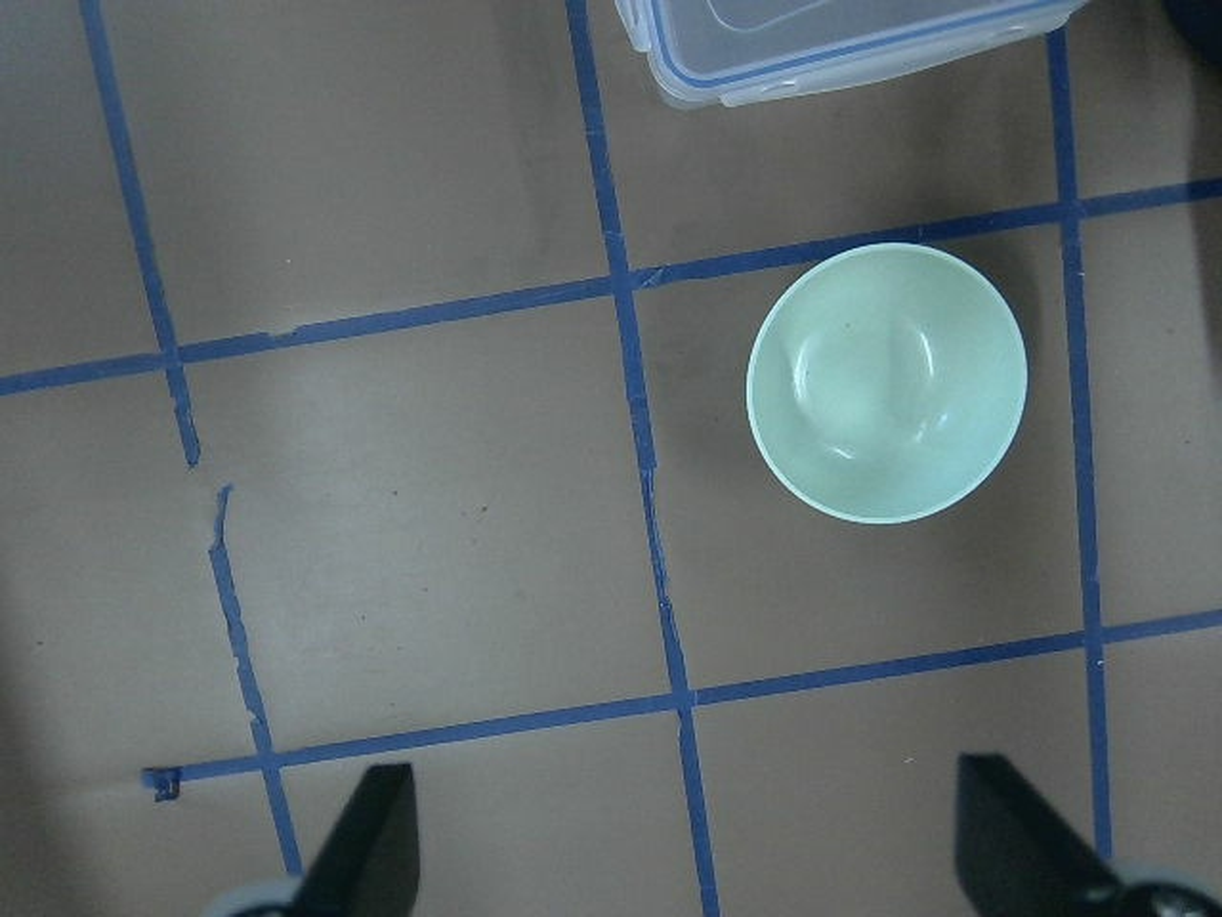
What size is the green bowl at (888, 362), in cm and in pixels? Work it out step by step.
Physical span ≈ 13.3 cm
Edges: (747, 383), (1026, 383)
Span in the image = 1026 - 747 = 279 px
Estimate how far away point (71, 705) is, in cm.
51.7
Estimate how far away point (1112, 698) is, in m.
0.517
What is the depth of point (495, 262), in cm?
47.1
